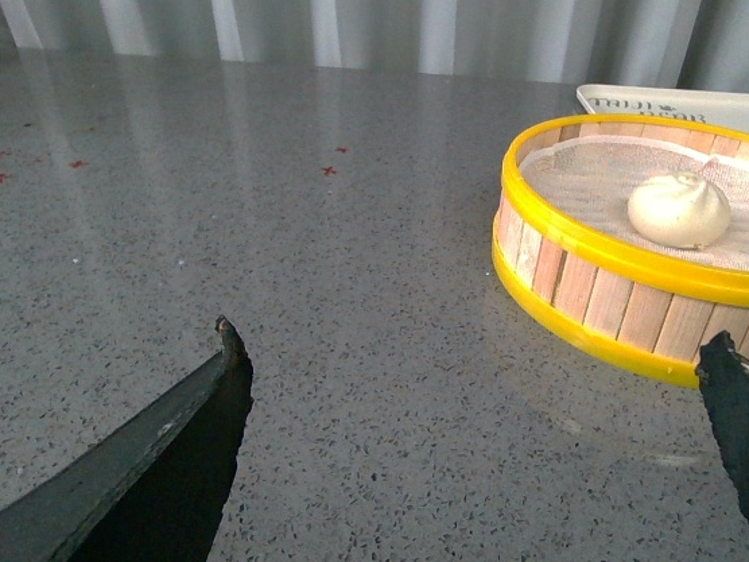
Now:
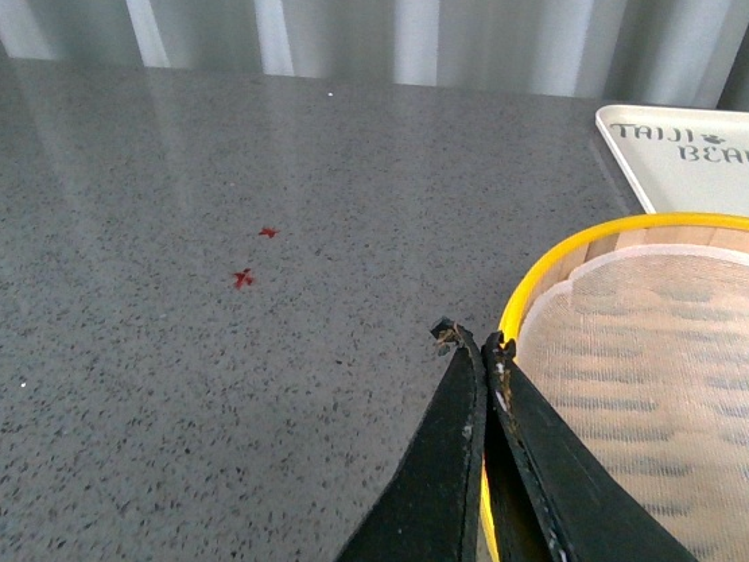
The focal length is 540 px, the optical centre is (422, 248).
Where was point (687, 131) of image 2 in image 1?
[647, 103]
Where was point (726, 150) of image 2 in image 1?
[676, 114]
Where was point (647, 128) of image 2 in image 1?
[616, 101]
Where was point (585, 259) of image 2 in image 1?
[560, 139]
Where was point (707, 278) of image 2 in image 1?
[641, 158]
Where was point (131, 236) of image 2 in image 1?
[248, 150]
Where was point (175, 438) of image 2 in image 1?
[310, 234]
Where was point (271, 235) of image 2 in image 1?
[345, 151]
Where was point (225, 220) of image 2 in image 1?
[311, 144]
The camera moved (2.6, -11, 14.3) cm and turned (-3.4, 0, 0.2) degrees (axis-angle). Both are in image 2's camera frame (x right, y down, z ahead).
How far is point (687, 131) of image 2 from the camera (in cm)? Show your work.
Same point in image 1: (647, 103)
Lens distortion: small
Corrected for the turn = (647, 103) rotated by (3.4, 0, -0.2) degrees = (650, 67)
Shift in y = 67 − 131 = -64 px
Pixels from centre = 67 − 248 = -181 px
Depth = (focal length × move down − pixels from centre × move ahead) / shift = (540 × (-11) − (-181) × 14.3) / (-64) = (-5940 − (-2588.3)) / (-64) = -3351.7 / (-64) = 52.4 cm
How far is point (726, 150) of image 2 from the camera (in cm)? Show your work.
Same point in image 1: (676, 114)
Lens distortion: small
Corrected for the turn = (676, 114) rotated by (3.4, 0, -0.2) degrees = (680, 79)
Shift in y = 79 − 150 = -71 px
Pixels from centre = 79 − 248 = -169 px
Depth = (focal length × move down − pixels from centre × move ahead) / shift = (540 × (-11) − (-169) × 14.3) / (-71) = (-5940 − (-2416.7)) / (-71) = -3523.3 / (-71) = 49.6 cm
